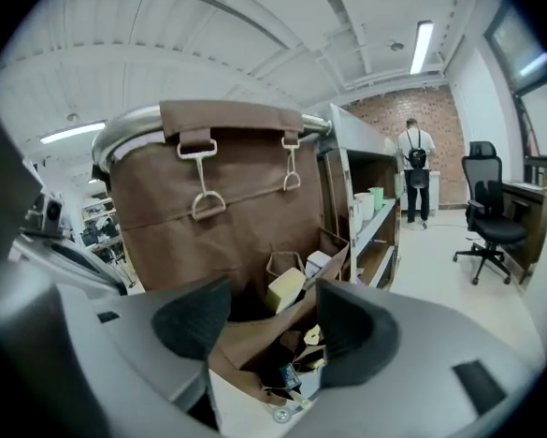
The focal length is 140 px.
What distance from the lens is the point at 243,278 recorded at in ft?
0.513

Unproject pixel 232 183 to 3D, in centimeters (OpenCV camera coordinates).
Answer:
(-3.8, -3.2, 12.4)

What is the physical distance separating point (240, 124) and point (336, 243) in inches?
8.10

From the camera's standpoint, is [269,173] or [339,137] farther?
[339,137]

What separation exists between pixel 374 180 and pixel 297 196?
760 millimetres

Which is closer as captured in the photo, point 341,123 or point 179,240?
point 179,240

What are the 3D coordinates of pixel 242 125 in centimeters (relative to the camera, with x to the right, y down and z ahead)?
(-2.7, -8.1, 10.8)

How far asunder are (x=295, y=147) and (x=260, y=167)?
0.176 feet

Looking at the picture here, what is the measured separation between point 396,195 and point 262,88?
2.798 metres

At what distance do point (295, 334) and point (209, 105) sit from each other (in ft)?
1.107

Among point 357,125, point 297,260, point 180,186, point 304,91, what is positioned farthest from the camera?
point 304,91

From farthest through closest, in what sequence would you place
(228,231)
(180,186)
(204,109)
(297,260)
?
(297,260)
(228,231)
(180,186)
(204,109)

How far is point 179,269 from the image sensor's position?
0.388ft

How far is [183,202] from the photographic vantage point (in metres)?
0.111

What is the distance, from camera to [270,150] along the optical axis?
0.467ft

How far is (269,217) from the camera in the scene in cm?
16.5

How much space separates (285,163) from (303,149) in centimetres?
5.6

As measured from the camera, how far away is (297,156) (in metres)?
0.177

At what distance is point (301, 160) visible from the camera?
0.604 ft

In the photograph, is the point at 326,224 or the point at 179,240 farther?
the point at 326,224

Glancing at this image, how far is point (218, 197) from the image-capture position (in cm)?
11.8

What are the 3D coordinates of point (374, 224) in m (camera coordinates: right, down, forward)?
(0.347, 0.021, 0.425)

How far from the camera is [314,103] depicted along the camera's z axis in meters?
2.665
